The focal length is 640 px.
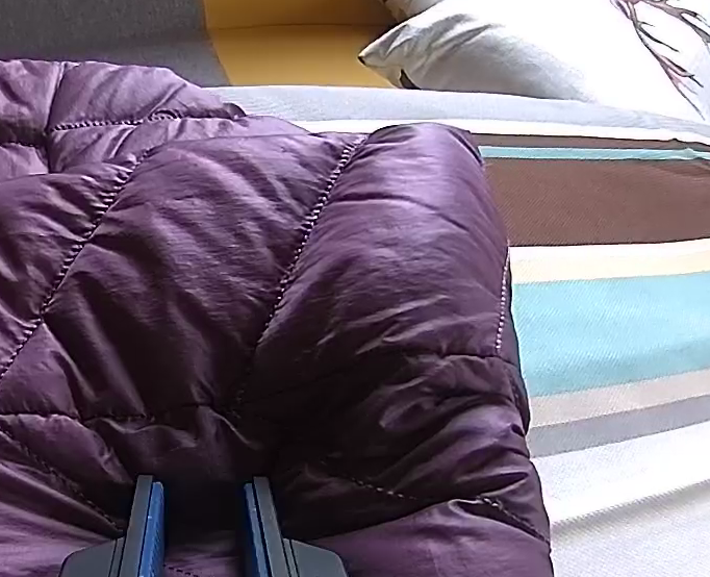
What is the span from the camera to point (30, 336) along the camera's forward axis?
0.112m

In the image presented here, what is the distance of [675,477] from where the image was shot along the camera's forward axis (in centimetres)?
15.5

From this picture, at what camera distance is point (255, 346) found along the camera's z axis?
0.377 ft

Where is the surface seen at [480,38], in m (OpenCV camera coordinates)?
(0.120, -0.220, 0.542)

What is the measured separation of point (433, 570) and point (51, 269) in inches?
3.64

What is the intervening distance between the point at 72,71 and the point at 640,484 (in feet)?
0.707

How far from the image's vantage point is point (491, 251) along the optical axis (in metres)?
0.135

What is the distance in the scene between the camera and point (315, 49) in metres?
0.792

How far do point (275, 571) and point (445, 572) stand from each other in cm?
2.7

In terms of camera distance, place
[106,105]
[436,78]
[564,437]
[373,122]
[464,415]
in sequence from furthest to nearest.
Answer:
[436,78]
[373,122]
[106,105]
[564,437]
[464,415]

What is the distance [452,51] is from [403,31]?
0.049 meters

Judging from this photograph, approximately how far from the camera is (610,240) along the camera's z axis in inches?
8.94

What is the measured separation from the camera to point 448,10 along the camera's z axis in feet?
1.847

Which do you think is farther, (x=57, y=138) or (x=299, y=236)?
(x=57, y=138)

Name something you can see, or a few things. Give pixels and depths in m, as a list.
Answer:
- white deer-print pillow (567, 33): 0.546 m

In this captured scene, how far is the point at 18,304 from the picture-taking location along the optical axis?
0.115 meters

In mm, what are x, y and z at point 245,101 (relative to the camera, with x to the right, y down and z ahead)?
(-42, -76, 255)

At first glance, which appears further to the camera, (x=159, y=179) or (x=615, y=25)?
(x=615, y=25)
